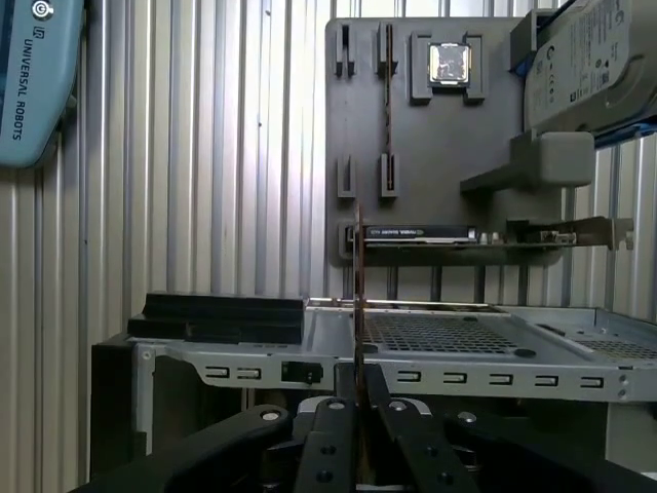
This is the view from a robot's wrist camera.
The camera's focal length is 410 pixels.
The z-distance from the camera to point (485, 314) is 306 millimetres.
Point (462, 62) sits 335 millimetres from the camera.
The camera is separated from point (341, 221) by 352 millimetres.
